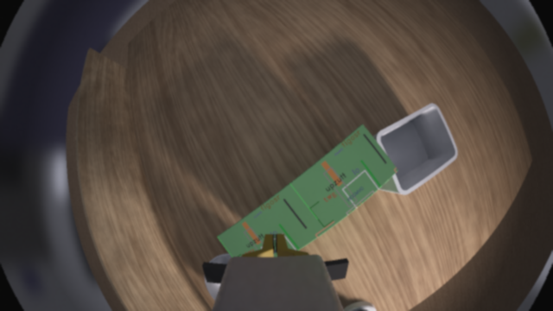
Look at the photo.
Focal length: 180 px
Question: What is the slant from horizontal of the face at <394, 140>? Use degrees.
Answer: 0

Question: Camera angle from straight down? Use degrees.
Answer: 13

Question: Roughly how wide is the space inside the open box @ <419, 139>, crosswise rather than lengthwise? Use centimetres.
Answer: 9.2

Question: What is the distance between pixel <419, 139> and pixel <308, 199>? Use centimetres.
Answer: 29.6

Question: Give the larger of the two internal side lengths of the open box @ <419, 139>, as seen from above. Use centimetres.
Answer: 13.4

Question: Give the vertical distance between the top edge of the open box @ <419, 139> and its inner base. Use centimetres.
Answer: 9.4

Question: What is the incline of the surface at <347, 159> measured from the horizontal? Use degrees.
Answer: 0

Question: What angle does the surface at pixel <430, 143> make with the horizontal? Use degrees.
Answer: 90

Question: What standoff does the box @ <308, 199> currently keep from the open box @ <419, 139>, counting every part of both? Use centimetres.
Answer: 1.0

